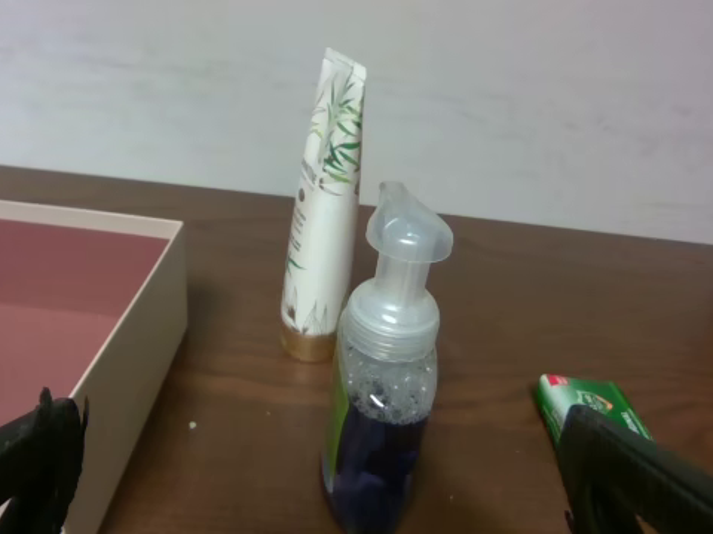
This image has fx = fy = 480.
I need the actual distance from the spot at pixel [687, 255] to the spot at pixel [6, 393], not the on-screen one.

0.727 metres

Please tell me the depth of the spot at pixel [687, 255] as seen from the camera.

0.631 metres

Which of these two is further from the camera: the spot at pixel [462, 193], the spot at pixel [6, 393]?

the spot at pixel [462, 193]

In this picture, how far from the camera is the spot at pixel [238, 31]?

0.522 metres

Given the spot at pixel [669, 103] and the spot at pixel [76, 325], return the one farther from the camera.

the spot at pixel [669, 103]

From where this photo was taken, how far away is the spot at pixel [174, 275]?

0.316 metres

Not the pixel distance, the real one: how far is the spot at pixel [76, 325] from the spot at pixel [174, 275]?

0.103 metres

